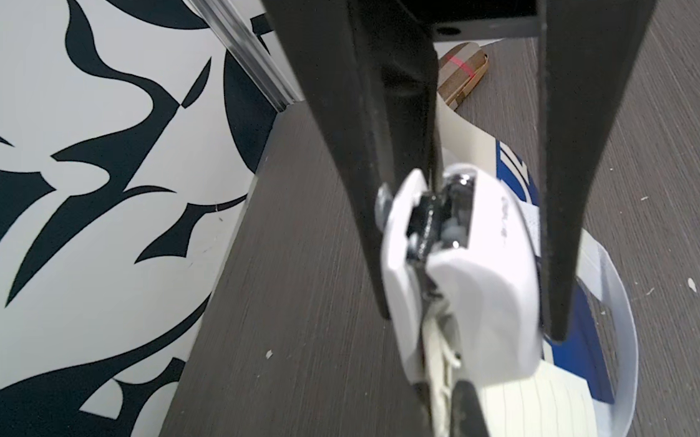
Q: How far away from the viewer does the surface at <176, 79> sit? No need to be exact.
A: The surface at <176, 79> sits about 596 millimetres away.
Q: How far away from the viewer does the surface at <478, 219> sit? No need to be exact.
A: The surface at <478, 219> sits about 84 millimetres away.
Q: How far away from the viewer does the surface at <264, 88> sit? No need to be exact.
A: The surface at <264, 88> sits about 728 millimetres away.
